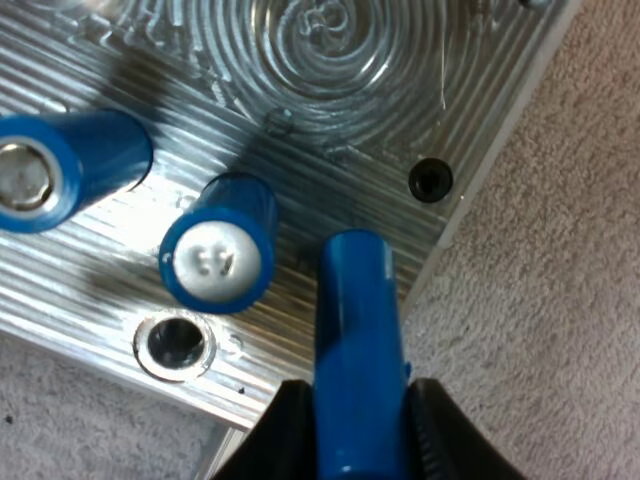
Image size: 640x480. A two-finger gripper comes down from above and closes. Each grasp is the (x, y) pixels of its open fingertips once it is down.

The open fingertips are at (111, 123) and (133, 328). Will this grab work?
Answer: No

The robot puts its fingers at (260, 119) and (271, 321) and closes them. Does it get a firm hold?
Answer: Yes

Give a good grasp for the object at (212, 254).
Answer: [[229, 139], [261, 301]]

